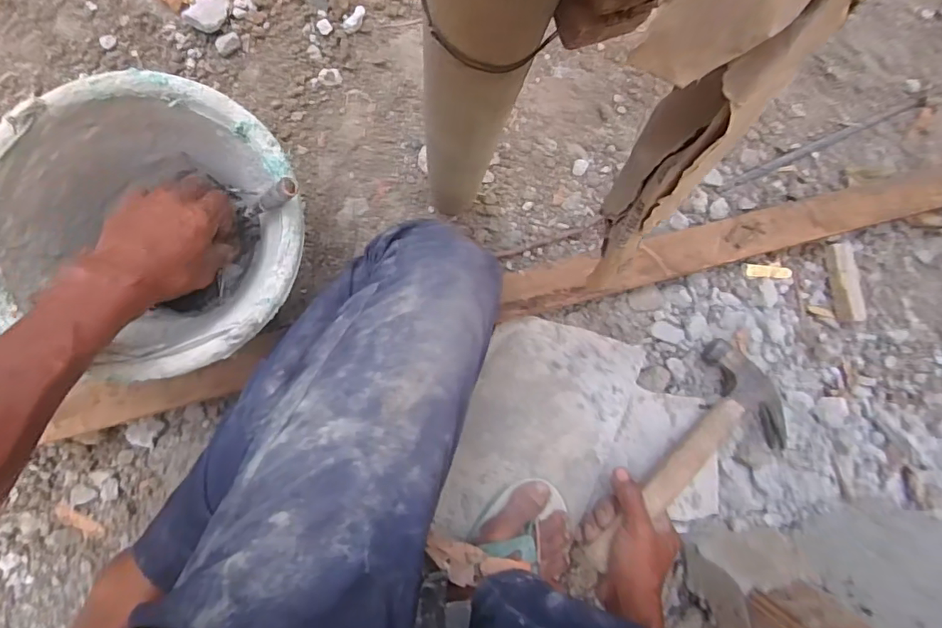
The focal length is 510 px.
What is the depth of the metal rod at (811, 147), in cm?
67.4
